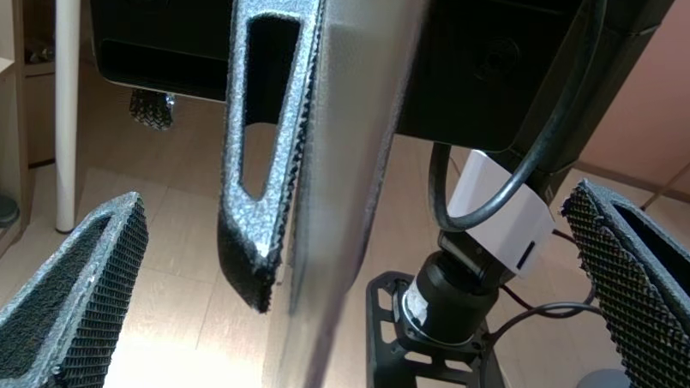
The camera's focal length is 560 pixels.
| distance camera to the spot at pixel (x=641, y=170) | 232 cm |
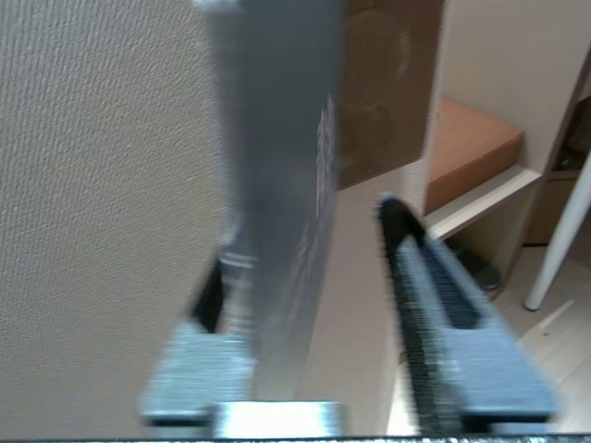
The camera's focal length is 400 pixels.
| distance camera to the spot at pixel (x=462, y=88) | 95 cm |
